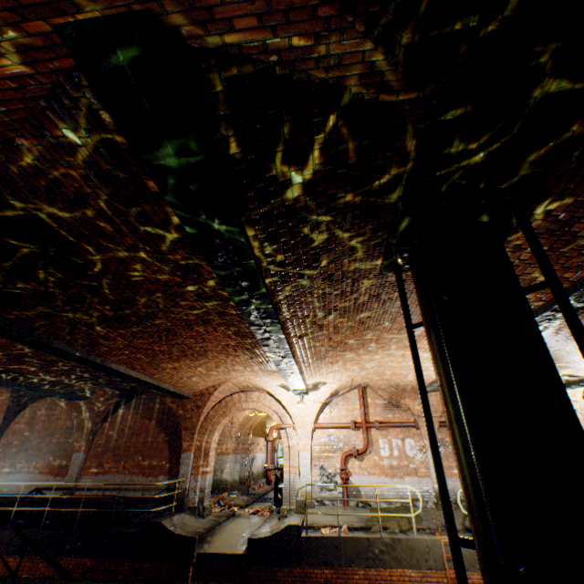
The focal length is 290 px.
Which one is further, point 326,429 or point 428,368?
point 326,429

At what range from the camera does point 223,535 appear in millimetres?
10125

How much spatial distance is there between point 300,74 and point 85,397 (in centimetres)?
1563

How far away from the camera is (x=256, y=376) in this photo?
422 inches

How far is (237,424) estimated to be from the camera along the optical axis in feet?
57.2

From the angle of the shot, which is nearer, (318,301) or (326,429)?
(318,301)

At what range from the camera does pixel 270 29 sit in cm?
170

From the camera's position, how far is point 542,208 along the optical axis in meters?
3.30

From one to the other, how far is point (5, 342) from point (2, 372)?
9.99ft

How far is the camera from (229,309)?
17.1ft

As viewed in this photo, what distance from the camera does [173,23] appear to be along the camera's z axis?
5.26 feet

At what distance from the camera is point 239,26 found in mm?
1664

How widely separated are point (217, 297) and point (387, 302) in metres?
3.14

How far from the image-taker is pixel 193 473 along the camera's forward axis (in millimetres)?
12086

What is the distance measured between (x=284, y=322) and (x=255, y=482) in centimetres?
2080

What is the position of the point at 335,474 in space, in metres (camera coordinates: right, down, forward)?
(1.72, 7.25, 11.57)

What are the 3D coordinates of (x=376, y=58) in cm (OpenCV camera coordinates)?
(57, -156, 196)

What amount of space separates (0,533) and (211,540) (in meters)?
7.22

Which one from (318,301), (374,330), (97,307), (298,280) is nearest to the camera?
(298,280)

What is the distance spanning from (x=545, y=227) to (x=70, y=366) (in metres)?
12.5

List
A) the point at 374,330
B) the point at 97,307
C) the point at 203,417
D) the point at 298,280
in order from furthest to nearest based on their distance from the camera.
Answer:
the point at 203,417 → the point at 374,330 → the point at 97,307 → the point at 298,280

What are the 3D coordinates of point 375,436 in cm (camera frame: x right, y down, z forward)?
(344, 596, 1203)

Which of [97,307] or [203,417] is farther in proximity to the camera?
[203,417]
